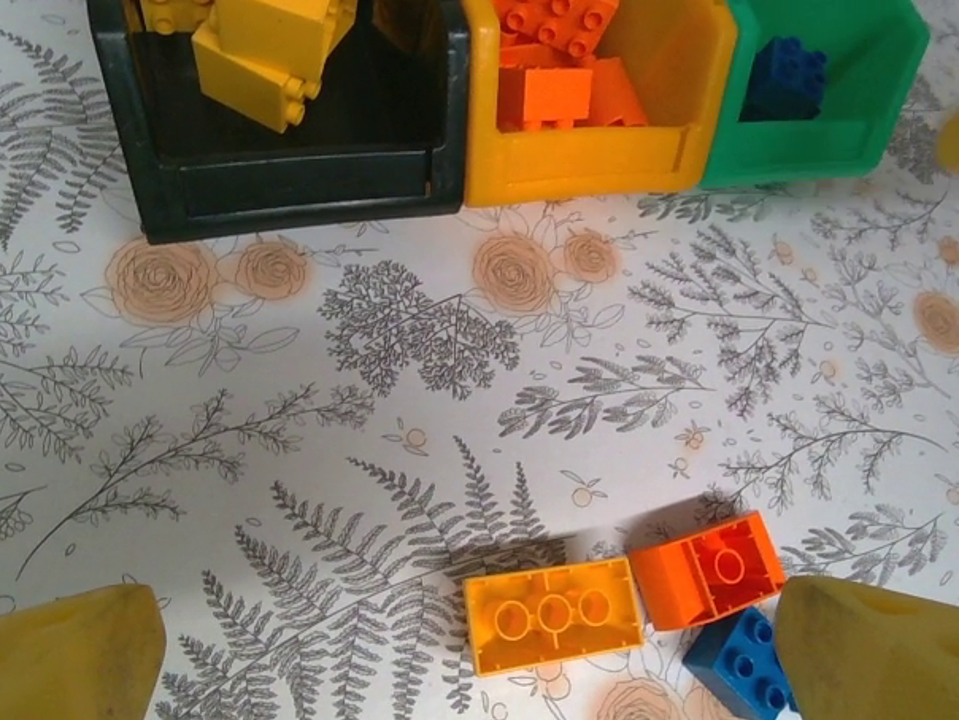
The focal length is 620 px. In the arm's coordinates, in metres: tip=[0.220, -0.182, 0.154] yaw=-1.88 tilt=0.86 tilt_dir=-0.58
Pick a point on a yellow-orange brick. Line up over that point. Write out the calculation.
Yellow-orange brick: pixel (553, 615)
Where the gripper would land: (351, 616)
Gap right in the image ≈ 0.071 m
Gap up in the image ≈ -0.001 m
Image right, in the arm's axes = (cos(yaw), sin(yaw)) = (cos(-1.88), sin(-1.88)) = (-0.304, -0.953)
Image up, in the arm's axes = (-sin(yaw), cos(yaw)) = (0.953, -0.304)
Move = gap right · image right + gap up · image up = 0.071 · (-0.304, -0.953) + (-0.001) · (0.953, -0.304) = (-0.023, -0.067) m
Goal = tip + move = (0.220, -0.182) + (-0.023, -0.067) = (0.197, -0.249) m
Length of the move = √((-0.023)² + (-0.067)²) = 0.071 m
Lined up already (within 0.02 m)? 0.071 ≥ 0.02, so no
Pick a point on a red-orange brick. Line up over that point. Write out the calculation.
Red-orange brick: pixel (708, 568)
Where the gripper would land: (351, 616)
Gap right in the image ≈ 0.136 m
Gap up in the image ≈ 0.016 m
Image right, in the arm's axes = (cos(yaw), sin(yaw)) = (cos(-1.88), sin(-1.88)) = (-0.304, -0.953)
Image up, in the arm's axes = (-sin(yaw), cos(yaw)) = (0.953, -0.304)
Move = gap right · image right + gap up · image up = 0.136 · (-0.304, -0.953) + 0.016 · (0.953, -0.304) = (-0.026, -0.134) m
Goal = tip + move = (0.220, -0.182) + (-0.026, -0.134) = (0.194, -0.316) m
Length of the move = √((-0.026)² + (-0.134)²) = 0.136 m
Lined up already (within 0.02 m)? 0.136 ≥ 0.02, so no
